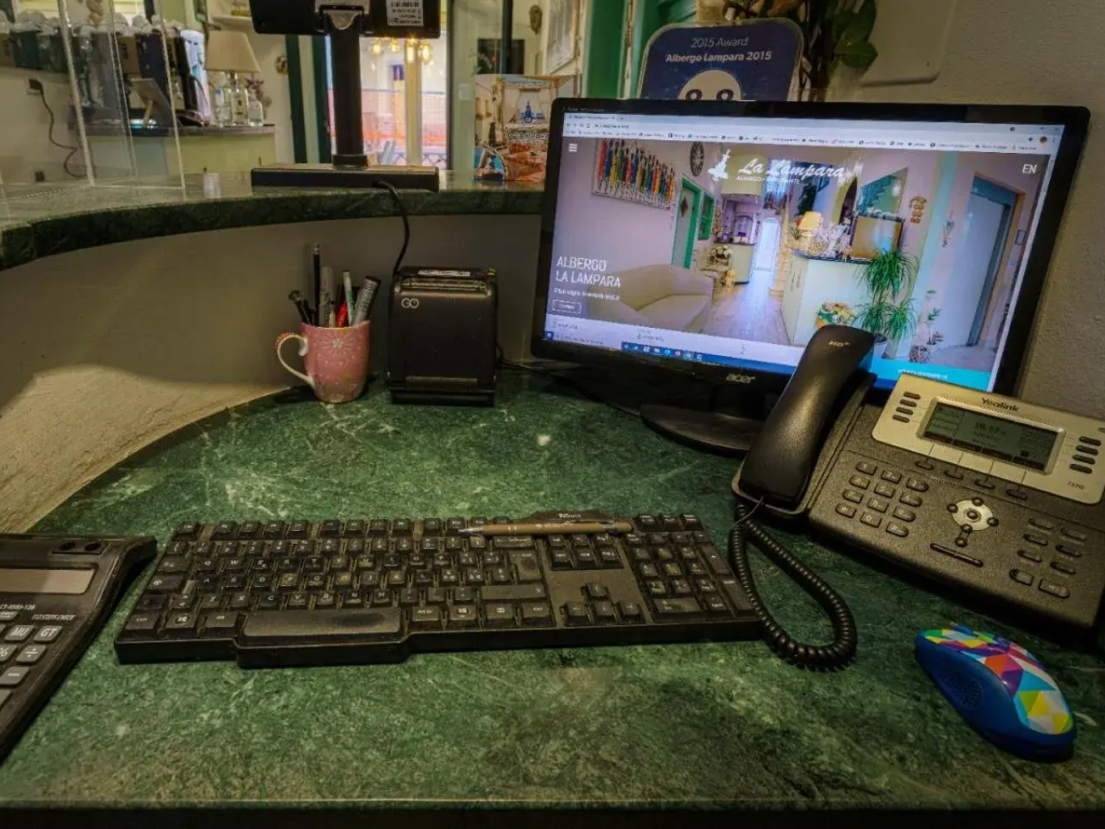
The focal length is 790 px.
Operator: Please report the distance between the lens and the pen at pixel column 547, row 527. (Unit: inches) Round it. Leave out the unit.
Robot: 23
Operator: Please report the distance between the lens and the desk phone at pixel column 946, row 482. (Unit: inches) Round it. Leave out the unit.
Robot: 23
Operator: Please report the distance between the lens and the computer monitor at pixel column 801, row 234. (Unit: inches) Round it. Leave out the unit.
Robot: 29
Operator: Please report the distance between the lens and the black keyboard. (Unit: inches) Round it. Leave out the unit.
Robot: 21
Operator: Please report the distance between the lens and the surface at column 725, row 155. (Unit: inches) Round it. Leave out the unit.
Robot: 29
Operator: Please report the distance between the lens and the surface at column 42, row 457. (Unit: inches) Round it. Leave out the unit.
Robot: 26
